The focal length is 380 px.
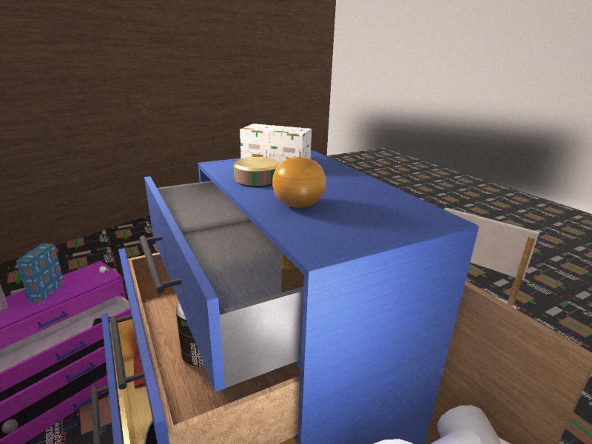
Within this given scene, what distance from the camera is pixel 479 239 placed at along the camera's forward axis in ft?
6.035

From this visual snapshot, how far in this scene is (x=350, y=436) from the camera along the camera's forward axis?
59.9cm

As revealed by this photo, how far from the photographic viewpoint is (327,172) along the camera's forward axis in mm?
764

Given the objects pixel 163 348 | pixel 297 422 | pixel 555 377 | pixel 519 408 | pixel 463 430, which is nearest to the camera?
pixel 297 422

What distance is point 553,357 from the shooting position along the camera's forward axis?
763mm

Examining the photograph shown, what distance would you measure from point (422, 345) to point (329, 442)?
20.5 centimetres

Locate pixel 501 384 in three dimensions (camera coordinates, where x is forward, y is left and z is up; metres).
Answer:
(0.882, -0.478, -0.378)

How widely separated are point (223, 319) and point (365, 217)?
0.263m

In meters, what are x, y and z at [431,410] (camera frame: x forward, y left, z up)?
(0.696, -0.248, -0.346)

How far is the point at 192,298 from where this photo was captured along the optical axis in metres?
0.473

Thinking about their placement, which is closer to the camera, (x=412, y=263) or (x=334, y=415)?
(x=412, y=263)

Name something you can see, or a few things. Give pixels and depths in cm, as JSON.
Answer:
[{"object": "can", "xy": [254, 171], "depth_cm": 65.8}, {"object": "box", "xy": [275, 142], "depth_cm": 73.0}]

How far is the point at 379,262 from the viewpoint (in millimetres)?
473

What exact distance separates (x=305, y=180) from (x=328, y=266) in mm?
158

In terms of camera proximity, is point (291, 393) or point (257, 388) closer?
point (291, 393)

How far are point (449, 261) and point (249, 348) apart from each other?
305 mm

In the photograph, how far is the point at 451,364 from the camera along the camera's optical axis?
1.003 metres

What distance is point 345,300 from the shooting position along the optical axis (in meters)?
0.470
